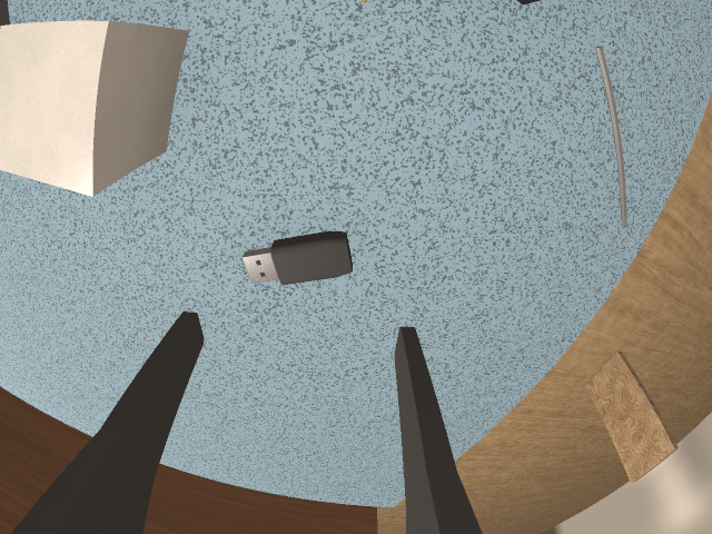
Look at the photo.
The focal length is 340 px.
Quick one: depth of the USB stick @ 300,258? 118 millimetres
Quick one: depth of pixel 594,395? 1243 millimetres
Is pixel 76,313 further away from the camera than the block @ 83,99? Return a boolean. true
Which one is more in the foreground, pixel 275,26 or pixel 570,401? pixel 275,26
